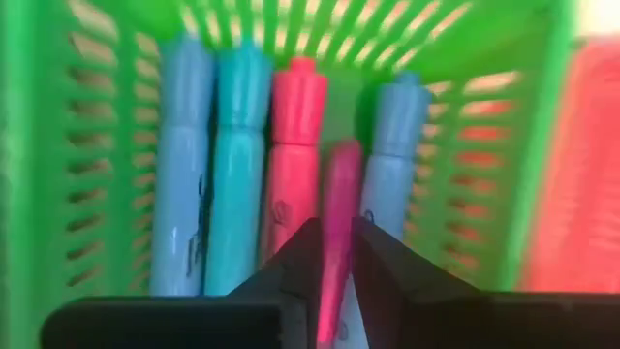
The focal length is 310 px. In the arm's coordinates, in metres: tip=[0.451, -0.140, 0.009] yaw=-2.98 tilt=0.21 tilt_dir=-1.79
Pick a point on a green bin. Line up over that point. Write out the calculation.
Green bin: at (40, 145)
Where the gripper would land: (337, 229)
Offset right in the picture: about -0.071 m
Offset up in the picture: about 0.032 m
Picture right, in the arm's axes = (cos(yaw), sin(yaw)) = (cos(-2.98), sin(-2.98)) = (-0.987, -0.161)
Picture up, in the arm's axes = (-sin(yaw), cos(yaw)) = (0.161, -0.987)
Move = offset right * picture right + offset up * picture up = -0.071 * (-0.987, -0.161) + 0.032 * (0.161, -0.987) = (0.075, -0.020) m
Target = tip + move = (0.451, -0.140) + (0.075, -0.020) = (0.526, -0.160) m
Length of the move = sqrt(0.075^2 + (-0.020)^2) = 0.078 m
Lined up already (within 0.02 m)? 0.078 >= 0.02, so no
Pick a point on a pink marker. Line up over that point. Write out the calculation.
Pink marker: at (340, 189)
Where the gripper would land: (337, 229)
Offset right in the picture: about 0.001 m
Offset up in the picture: about 0.014 m
Picture right, in the arm's axes = (cos(yaw), sin(yaw)) = (cos(-2.98), sin(-2.98)) = (-0.987, -0.161)
Picture up, in the arm's axes = (-sin(yaw), cos(yaw)) = (0.161, -0.987)
Move = offset right * picture right + offset up * picture up = 0.001 * (-0.987, -0.161) + 0.014 * (0.161, -0.987) = (0.001, -0.014) m
Target = tip + move = (0.451, -0.140) + (0.001, -0.014) = (0.452, -0.154) m
Length of the move = sqrt(0.001^2 + (-0.014)^2) = 0.014 m
Lined up already (within 0.02 m)? 0.014 < 0.02, so yes
